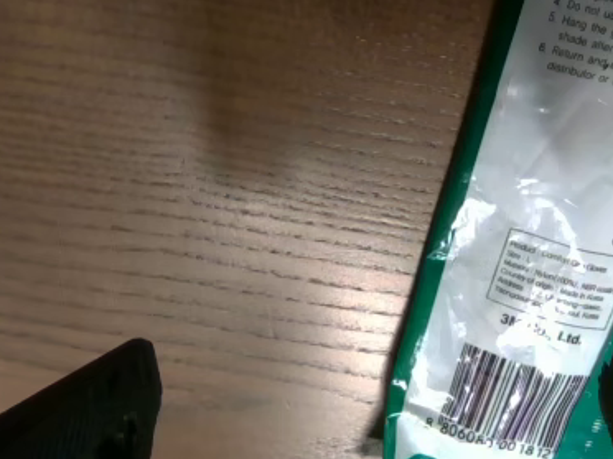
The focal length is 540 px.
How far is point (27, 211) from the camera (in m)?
0.14
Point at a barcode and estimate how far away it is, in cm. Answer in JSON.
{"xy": [511, 403], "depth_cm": 15.2}
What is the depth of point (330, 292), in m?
0.15
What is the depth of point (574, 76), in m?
0.12
